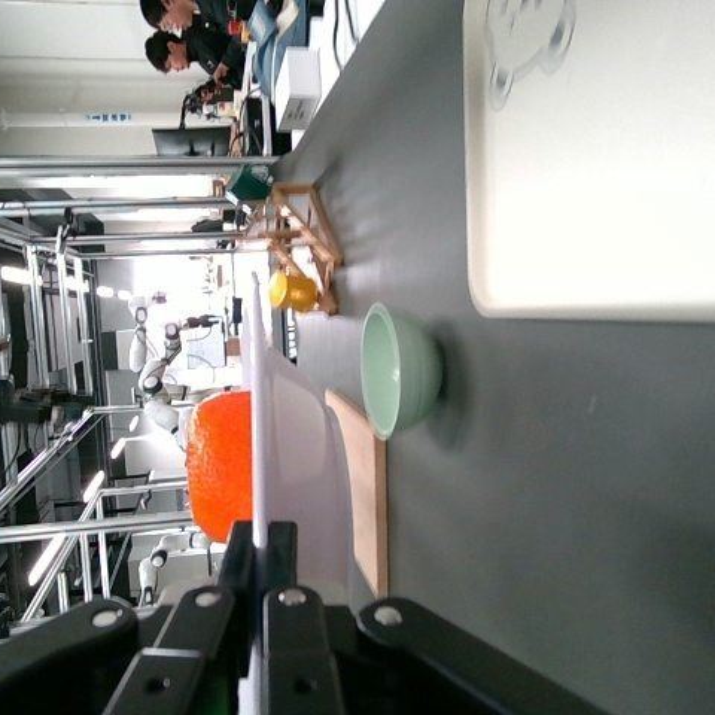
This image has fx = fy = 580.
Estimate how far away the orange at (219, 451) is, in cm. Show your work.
Physical size ≈ 5.6 cm
Endpoints: (218, 395), (221, 543)
Apparent size = √((221 − 218)² + (543 − 395)²) = 148 px
Distance = focal length × physical size ÷ apparent size = 580 × 5.6 ÷ 148 = 21.9 cm
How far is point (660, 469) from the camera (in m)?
0.293
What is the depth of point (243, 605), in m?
0.128
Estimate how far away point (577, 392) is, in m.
0.358
